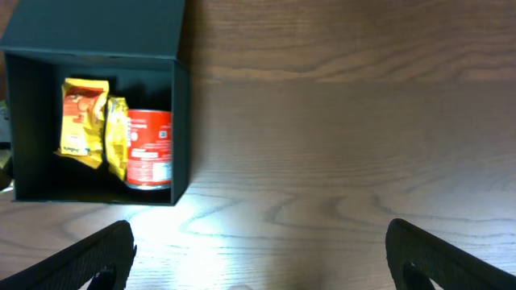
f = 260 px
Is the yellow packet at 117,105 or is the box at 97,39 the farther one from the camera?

The yellow packet is farther.

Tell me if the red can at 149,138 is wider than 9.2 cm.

nope

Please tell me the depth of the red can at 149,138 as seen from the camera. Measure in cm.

Somewhere near 33.1 cm.

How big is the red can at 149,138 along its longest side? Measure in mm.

It comes to about 102 mm.

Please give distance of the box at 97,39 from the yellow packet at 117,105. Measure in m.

Just about 0.085 m.

